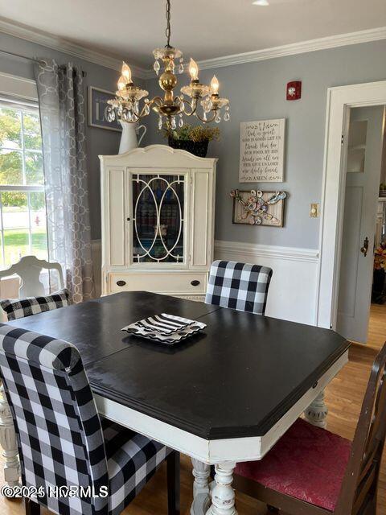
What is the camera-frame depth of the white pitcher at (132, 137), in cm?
346.3
